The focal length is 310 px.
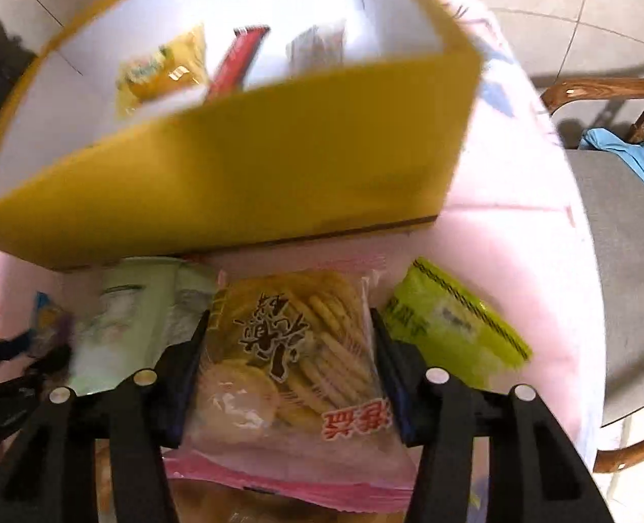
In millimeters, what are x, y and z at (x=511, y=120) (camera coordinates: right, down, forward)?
(137, -95, 175)

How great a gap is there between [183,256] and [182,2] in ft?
0.739

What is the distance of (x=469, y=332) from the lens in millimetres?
135

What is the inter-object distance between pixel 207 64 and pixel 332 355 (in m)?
0.279

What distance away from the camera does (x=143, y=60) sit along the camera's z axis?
0.228 meters

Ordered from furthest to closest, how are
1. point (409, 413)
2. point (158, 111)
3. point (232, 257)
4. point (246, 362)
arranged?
point (158, 111), point (232, 257), point (246, 362), point (409, 413)

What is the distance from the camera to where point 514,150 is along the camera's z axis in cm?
17.1

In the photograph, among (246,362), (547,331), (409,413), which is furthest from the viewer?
(547,331)

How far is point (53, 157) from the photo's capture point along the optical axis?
19.9 centimetres

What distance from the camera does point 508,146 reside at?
0.172 meters

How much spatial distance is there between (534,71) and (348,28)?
0.437 meters

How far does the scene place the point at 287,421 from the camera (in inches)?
3.48

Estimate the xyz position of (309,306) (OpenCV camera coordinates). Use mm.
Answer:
(-4, 16, 110)

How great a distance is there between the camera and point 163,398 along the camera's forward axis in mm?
76

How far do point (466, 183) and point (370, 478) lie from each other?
0.166m

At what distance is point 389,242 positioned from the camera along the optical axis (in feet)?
0.583

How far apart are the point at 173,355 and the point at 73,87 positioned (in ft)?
1.055

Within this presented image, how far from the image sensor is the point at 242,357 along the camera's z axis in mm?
101

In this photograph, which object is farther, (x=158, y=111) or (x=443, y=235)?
(x=158, y=111)

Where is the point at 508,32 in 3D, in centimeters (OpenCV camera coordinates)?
(30.9, -34.8, 32.6)

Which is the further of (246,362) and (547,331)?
(547,331)

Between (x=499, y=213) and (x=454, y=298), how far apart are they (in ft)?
0.221

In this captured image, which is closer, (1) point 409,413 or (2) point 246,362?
(1) point 409,413
